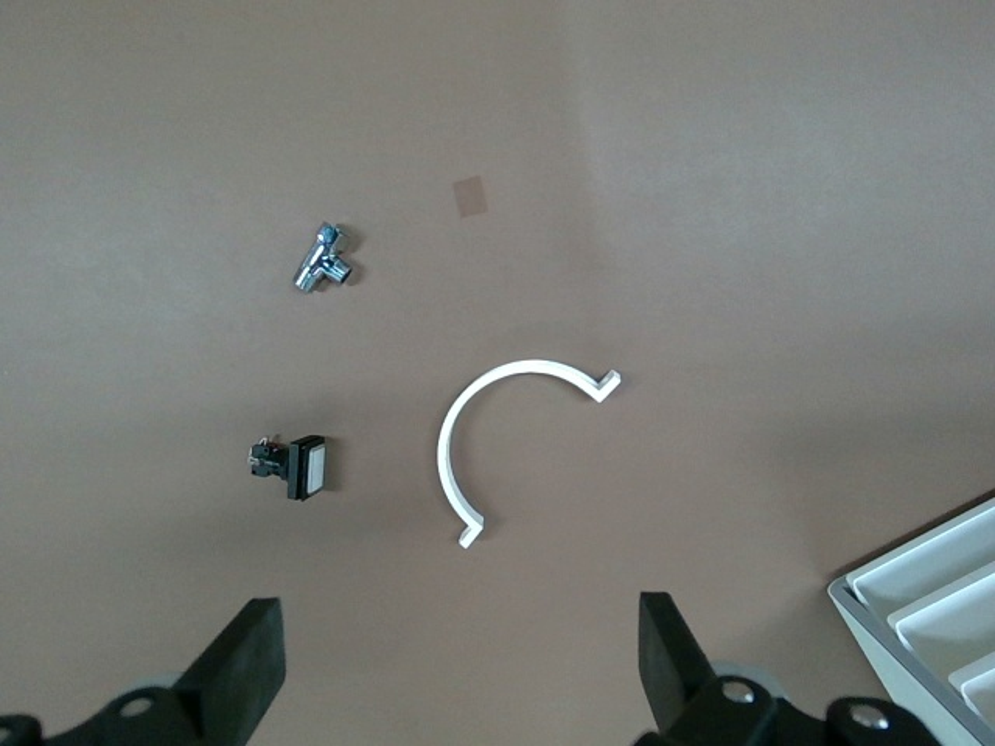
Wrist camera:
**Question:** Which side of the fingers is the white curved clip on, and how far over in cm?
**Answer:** right 8.6 centimetres

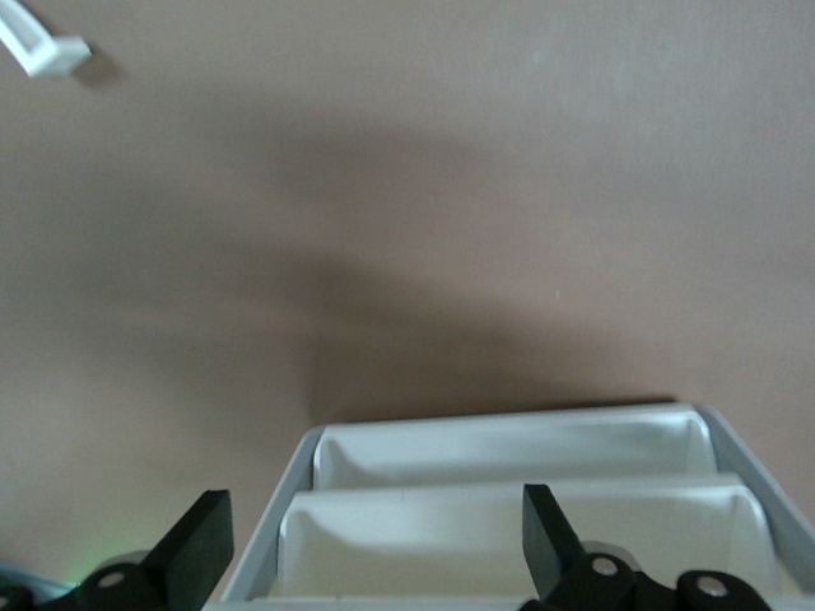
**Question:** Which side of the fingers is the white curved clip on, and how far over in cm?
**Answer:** left 18.3 centimetres

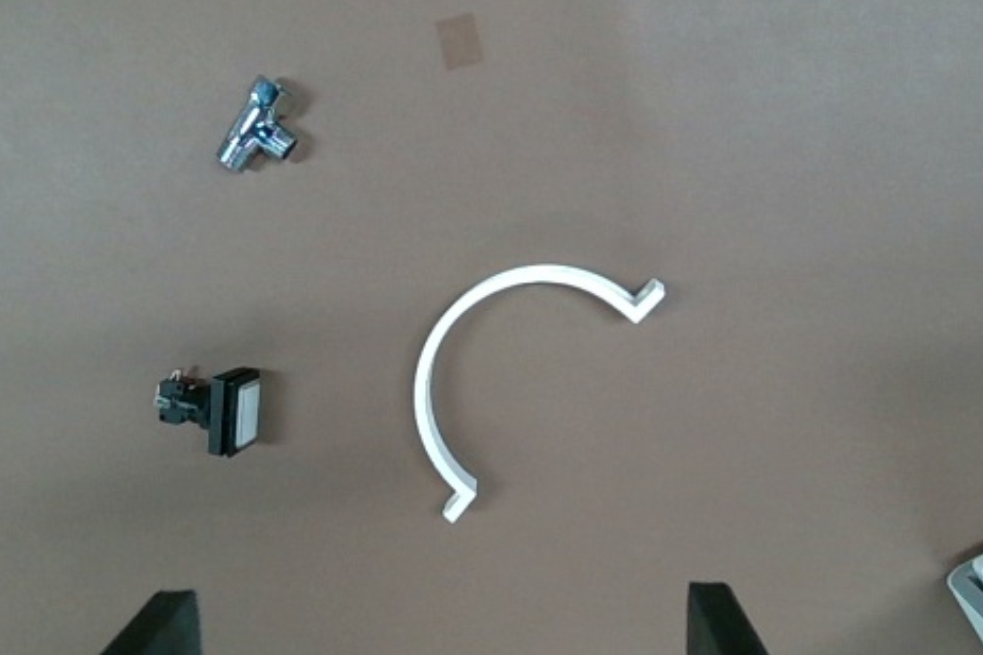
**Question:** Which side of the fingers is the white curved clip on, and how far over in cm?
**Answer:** right 8.9 centimetres

